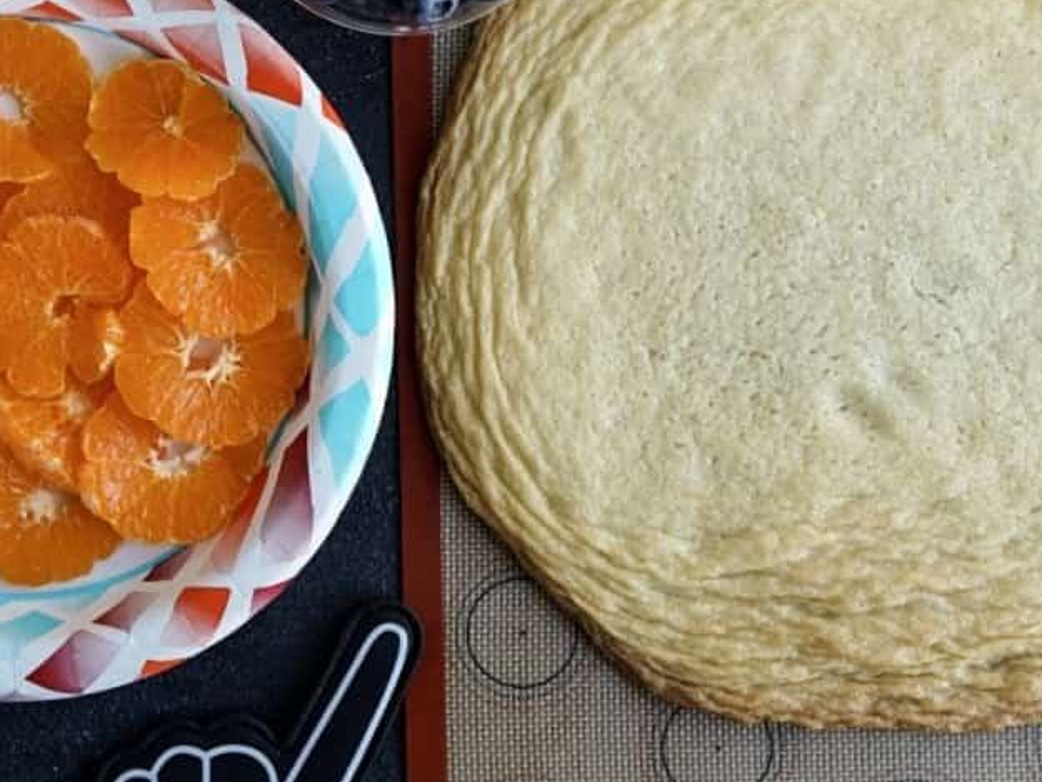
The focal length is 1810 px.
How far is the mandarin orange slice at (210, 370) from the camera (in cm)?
46.9
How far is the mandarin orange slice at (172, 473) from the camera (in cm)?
47.2
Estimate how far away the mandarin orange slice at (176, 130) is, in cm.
47.0
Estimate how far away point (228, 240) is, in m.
0.470
